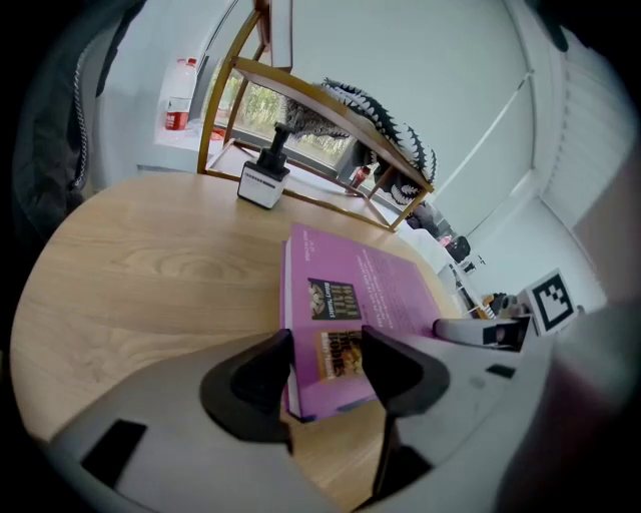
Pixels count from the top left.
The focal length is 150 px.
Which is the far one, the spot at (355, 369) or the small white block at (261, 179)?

The small white block at (261, 179).

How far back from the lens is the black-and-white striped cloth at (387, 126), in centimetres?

It's roughly 25.1 centimetres from the lens.

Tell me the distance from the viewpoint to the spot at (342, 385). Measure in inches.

Looks like 3.1 inches.

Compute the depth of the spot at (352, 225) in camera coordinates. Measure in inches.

That's 16.0 inches.

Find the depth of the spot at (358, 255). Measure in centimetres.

Its depth is about 14.1 centimetres.

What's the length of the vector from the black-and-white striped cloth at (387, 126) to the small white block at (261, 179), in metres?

They're about 0.285 metres apart.

